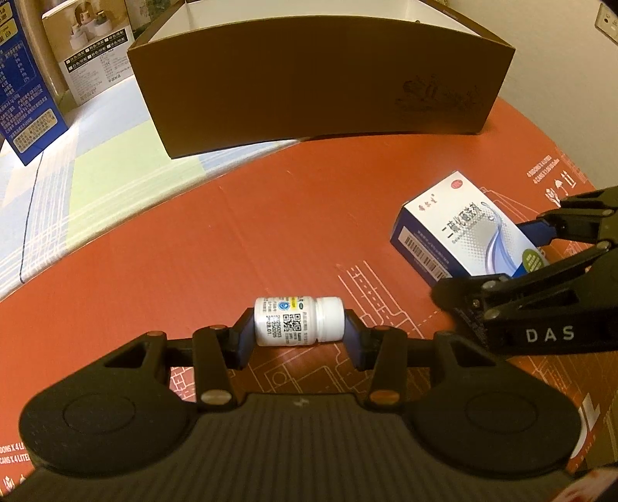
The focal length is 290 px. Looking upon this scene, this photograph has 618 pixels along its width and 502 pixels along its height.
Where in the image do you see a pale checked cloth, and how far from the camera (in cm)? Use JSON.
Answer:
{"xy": [96, 170], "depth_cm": 24.7}

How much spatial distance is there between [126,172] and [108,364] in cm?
23.6

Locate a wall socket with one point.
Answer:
(606, 23)

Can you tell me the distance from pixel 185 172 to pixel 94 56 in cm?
32.4

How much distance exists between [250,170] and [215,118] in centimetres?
5.5

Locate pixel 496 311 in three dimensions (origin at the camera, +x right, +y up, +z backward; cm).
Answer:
(7.8, -2.7, -9.3)

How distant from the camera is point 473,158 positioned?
252 millimetres

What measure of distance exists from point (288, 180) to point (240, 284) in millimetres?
97

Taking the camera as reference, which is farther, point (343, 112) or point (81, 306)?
point (343, 112)

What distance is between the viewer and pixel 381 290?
183mm

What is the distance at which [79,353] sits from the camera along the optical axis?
0.506 ft

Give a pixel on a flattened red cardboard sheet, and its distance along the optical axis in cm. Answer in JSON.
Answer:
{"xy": [240, 231], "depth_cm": 20.8}

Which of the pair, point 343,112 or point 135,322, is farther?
point 343,112

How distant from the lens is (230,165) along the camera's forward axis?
24.2 centimetres

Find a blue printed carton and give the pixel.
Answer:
(23,96)

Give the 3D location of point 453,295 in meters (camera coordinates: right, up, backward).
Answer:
(0.088, -0.029, -0.149)

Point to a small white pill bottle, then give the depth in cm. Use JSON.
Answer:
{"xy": [297, 320], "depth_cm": 14.0}

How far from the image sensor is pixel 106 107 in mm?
314

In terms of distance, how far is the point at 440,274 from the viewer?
16.6cm

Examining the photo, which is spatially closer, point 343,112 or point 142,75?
point 142,75

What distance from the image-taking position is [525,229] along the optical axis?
155 millimetres

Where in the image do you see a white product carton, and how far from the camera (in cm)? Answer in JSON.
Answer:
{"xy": [89, 53], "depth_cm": 27.8}

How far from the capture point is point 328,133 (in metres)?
0.257
